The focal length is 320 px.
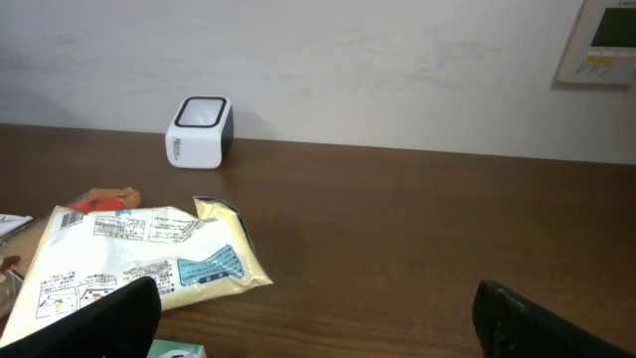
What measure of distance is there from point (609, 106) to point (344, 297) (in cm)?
57.7

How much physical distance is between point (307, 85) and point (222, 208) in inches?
13.14

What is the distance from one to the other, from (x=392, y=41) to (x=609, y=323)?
456mm

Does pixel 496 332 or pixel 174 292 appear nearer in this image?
pixel 496 332

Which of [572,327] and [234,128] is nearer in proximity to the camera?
[572,327]

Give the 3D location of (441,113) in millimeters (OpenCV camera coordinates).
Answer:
(229, -116, 582)

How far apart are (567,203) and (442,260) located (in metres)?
0.26

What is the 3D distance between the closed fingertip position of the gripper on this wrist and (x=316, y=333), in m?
0.20

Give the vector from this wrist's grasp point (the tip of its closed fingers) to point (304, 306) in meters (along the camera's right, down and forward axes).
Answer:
(-0.010, 0.085, 0.204)

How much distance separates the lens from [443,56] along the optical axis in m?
0.54

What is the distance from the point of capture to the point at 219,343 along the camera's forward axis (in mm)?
264

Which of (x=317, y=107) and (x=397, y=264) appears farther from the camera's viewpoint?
(x=317, y=107)

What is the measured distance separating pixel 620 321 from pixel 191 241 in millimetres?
406

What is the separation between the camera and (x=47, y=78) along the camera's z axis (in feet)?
2.10

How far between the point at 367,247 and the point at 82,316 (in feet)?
1.07

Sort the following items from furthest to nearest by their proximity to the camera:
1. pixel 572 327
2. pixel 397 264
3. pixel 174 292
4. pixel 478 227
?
pixel 478 227
pixel 397 264
pixel 174 292
pixel 572 327

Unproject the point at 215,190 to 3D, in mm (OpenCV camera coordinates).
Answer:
(-148, 19, 476)

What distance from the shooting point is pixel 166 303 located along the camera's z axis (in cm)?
27.5

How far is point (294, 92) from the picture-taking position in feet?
1.96

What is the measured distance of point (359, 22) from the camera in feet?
1.73

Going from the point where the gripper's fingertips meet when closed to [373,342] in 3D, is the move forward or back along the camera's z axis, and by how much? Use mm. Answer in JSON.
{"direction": "forward", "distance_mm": 173}

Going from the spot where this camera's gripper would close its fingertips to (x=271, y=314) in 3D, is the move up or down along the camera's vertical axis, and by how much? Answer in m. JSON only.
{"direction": "down", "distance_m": 0.088}

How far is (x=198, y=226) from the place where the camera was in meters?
0.32

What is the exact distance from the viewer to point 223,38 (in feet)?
1.85

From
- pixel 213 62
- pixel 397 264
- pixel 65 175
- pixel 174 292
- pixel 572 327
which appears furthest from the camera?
pixel 213 62

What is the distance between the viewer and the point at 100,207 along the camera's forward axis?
14.48 inches

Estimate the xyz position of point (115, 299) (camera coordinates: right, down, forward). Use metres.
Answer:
(-0.048, 0.029, 0.076)
